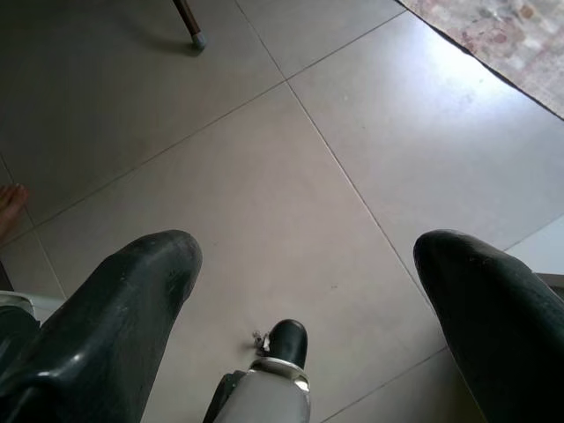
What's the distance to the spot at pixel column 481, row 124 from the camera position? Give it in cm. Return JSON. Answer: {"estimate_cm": 68.8}
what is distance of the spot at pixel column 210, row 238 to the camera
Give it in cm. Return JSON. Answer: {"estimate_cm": 69.3}
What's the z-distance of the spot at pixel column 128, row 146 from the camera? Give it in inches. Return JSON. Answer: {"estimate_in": 31.3}
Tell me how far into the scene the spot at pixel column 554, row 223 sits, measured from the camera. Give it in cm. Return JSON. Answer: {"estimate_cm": 64.3}
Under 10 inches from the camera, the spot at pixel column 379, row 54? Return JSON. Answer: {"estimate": false}
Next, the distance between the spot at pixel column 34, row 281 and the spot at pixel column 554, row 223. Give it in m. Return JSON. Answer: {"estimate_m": 1.025}
